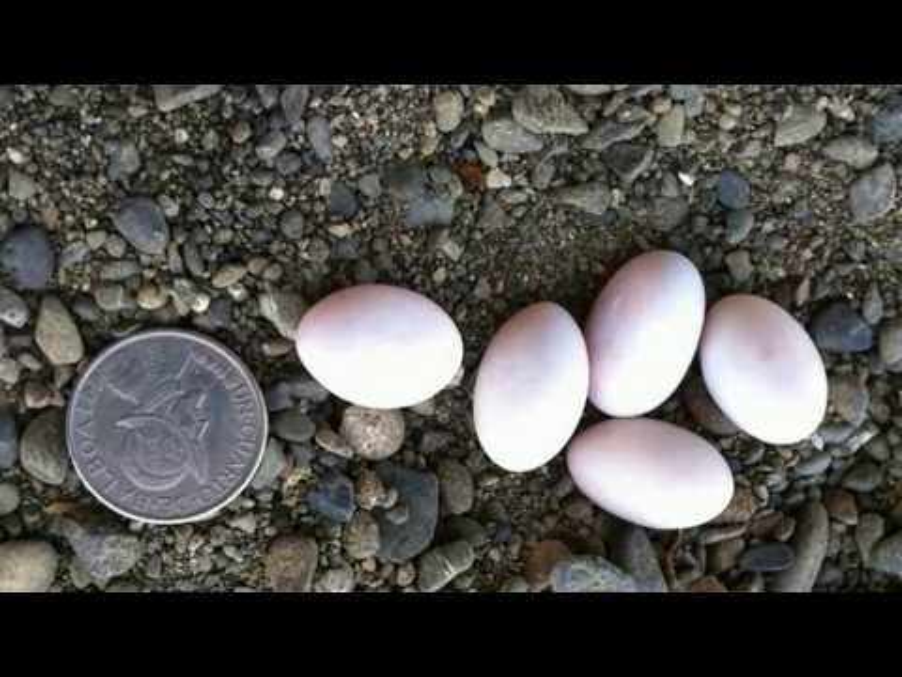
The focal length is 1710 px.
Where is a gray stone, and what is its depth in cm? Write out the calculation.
Location: (416, 512)
Opposite edges: (404, 561), (410, 471)
Apparent size = sqrt((410 - 404)^2 + (561 - 471)^2) = 90 px
Physical size ≈ 1.1 cm
Distance = focal length * physical size / apparent size = 1710 * 1.1 / 90 = 20.9 cm
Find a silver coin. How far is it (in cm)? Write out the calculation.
Location: (166, 427)
Opposite edges: (66, 440), (265, 412)
Apparent size = sqrt((265 - 66)^2 + (440 - 412)^2) = 201 px
Physical size ≈ 2.5 cm
Distance = focal length * physical size / apparent size = 1710 * 2.5 / 201 = 21.3 cm
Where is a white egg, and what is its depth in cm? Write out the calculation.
Location: (530, 388)
Opposite edges: (510, 471), (553, 303)
Apparent size = sqrt((553 - 510)^2 + (471 - 303)^2) = 173 px
Physical size ≈ 2.1 cm
Distance = focal length * physical size / apparent size = 1710 * 2.1 / 173 = 20.8 cm
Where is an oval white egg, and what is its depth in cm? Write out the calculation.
Location: (380, 346)
Opposite edges: (297, 335), (463, 356)
Apparent size = sqrt((463 - 297)^2 + (356 - 335)^2) = 167 px
Physical size ≈ 2.0 cm
Distance = focal length * physical size / apparent size = 1710 * 2.0 / 167 = 20.5 cm
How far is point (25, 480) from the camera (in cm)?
21.2
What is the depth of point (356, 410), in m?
0.213
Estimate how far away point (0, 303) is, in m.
0.210
